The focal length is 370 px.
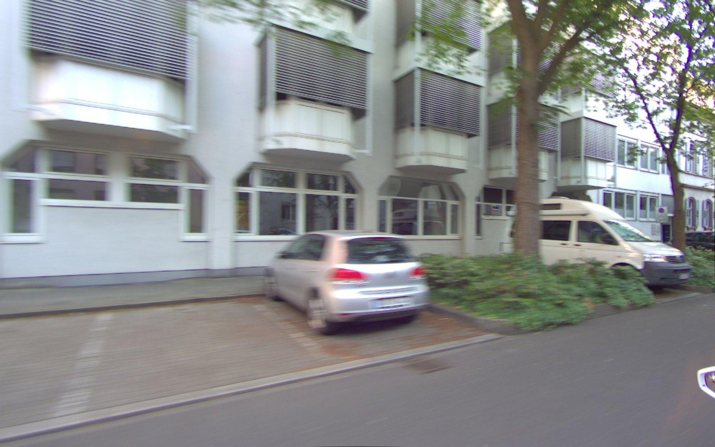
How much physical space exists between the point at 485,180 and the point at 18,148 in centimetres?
1449

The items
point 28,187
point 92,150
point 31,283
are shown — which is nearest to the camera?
point 31,283

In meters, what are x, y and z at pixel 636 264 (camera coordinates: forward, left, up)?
(8.98, -6.78, -0.90)

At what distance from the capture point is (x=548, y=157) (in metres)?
17.3

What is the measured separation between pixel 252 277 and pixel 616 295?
8342mm

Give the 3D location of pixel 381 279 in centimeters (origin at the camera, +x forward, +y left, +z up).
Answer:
(520, -30, -73)

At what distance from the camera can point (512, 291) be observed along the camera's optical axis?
6277 mm

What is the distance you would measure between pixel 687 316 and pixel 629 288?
48.5 inches

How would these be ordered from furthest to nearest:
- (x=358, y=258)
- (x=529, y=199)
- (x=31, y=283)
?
(x=31, y=283) → (x=529, y=199) → (x=358, y=258)

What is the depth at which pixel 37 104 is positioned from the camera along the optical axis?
713cm

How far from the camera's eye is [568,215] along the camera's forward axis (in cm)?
1064

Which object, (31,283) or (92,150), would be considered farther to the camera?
(92,150)

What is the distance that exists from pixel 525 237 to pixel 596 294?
1742 mm

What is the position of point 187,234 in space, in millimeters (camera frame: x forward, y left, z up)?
(9636, 4535, -202)

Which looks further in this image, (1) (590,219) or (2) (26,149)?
(1) (590,219)

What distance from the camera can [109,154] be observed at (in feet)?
28.7

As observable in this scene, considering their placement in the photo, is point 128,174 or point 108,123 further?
point 128,174

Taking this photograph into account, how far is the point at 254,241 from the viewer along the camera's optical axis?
10.5 meters

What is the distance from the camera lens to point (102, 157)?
344 inches

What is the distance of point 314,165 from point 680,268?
32.9 feet

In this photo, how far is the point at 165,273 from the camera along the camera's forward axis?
937 cm

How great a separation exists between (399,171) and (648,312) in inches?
312

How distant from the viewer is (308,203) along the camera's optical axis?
16.5m
